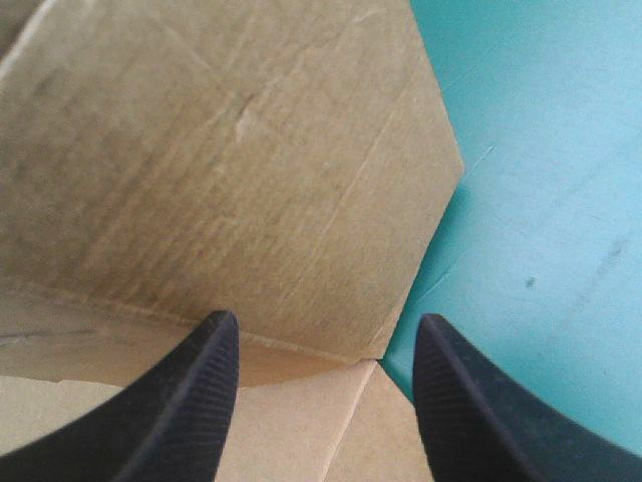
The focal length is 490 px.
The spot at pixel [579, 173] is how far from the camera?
0.225 m
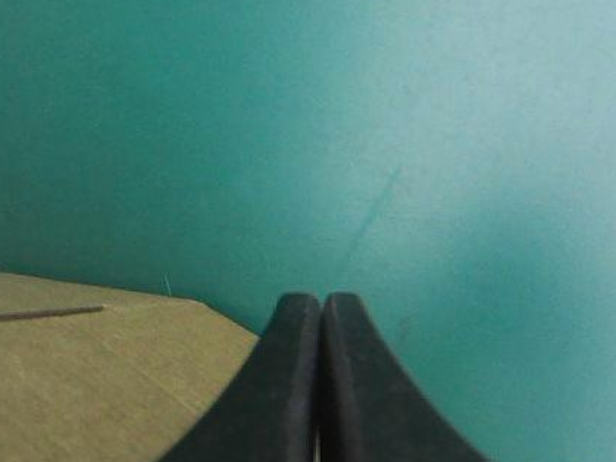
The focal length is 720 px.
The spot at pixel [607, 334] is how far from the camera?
0.251 m
